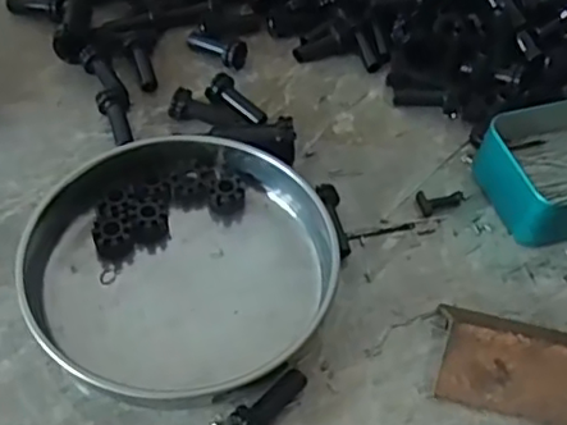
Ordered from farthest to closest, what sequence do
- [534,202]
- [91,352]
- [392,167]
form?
1. [392,167]
2. [534,202]
3. [91,352]

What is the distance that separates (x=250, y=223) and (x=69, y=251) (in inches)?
3.57

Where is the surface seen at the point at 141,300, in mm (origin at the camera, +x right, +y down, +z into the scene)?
(-67, 41, 342)

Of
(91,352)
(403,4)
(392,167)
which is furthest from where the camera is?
(403,4)

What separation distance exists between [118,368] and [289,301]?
0.274ft

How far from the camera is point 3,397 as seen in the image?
1.009ft

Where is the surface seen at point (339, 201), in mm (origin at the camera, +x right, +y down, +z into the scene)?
(30, -6, 384)

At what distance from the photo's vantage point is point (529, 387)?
0.32m

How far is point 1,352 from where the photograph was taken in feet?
1.05

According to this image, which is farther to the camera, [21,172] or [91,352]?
[21,172]

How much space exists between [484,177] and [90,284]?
0.22m

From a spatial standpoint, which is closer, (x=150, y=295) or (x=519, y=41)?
(x=150, y=295)

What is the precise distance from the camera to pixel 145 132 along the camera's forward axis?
16.29 inches

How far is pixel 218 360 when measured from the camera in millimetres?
321

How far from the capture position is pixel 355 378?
1.066 feet

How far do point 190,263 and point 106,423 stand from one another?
0.290ft

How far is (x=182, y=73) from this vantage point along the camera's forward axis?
44.8cm

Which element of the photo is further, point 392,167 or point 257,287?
point 392,167

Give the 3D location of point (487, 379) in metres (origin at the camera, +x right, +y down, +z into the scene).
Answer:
(0.088, 0.072, 0.316)

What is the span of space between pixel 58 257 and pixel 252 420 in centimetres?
13.0

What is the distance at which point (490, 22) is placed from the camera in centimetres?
43.9

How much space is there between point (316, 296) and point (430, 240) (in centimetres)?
7.5

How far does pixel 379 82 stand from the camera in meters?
0.45
